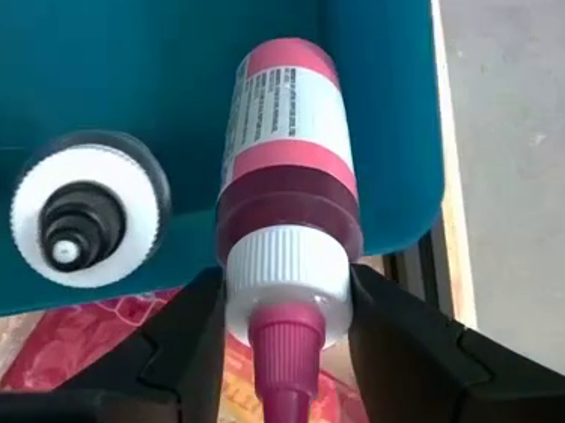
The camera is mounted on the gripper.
From the lens, the teal plastic bin near <71, 33> is about 17.3 centimetres away.
The pink-capped squeeze bottle near <282, 200> sits 10.5 centimetres from the camera.
The z-distance from the camera to the point at <282, 30> is 19.2 centimetres.
The estimated depth of the point at <559, 211> from the camera is 131.9 centimetres.
From the pink-capped squeeze bottle near <282, 200> to the teal plastic bin near <71, 33> it is 12.0 centimetres.
